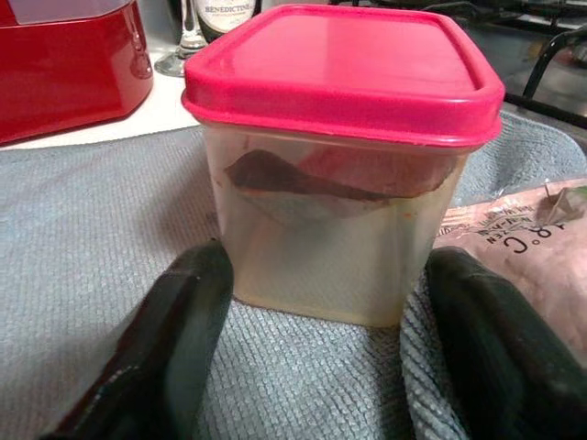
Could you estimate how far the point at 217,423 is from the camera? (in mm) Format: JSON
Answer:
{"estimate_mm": 76}
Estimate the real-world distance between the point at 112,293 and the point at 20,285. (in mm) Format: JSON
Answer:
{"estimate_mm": 27}
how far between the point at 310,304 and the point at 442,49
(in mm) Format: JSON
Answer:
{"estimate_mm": 74}
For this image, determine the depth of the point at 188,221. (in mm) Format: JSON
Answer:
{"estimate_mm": 129}
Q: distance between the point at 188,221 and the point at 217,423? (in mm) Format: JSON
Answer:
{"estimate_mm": 71}
